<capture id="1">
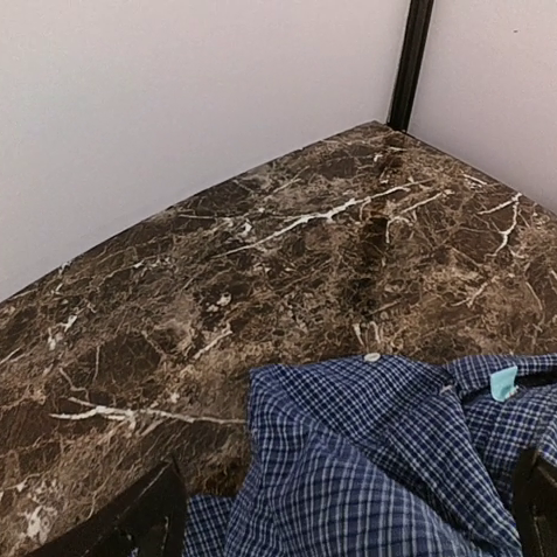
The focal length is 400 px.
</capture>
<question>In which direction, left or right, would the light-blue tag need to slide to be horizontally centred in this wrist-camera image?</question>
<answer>left</answer>
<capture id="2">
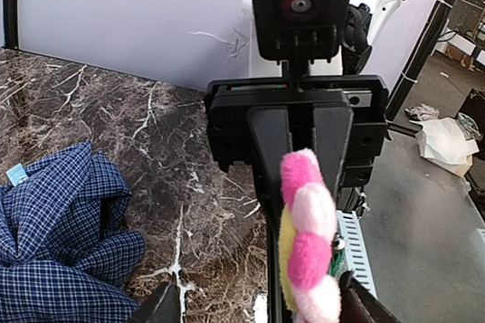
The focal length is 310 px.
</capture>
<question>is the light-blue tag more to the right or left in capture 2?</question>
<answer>left</answer>
